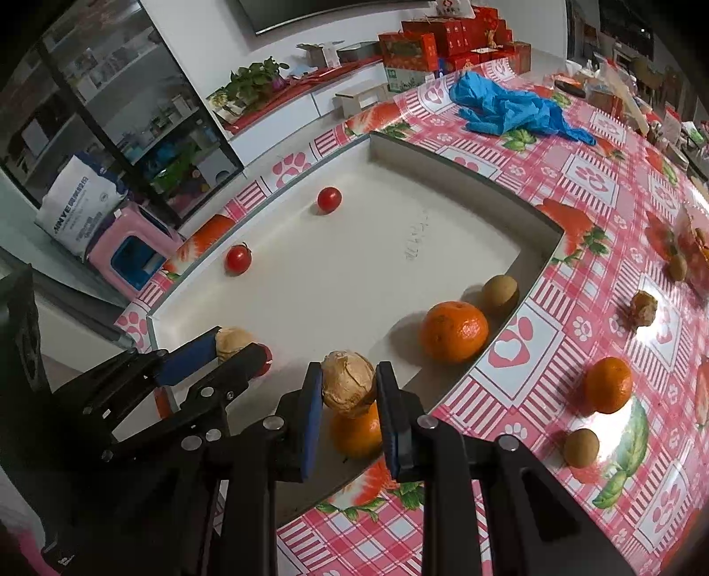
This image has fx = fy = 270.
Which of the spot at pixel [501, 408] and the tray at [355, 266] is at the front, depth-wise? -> spot at pixel [501, 408]
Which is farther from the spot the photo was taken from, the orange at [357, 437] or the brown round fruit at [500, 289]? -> brown round fruit
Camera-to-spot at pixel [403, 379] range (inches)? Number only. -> 6.4
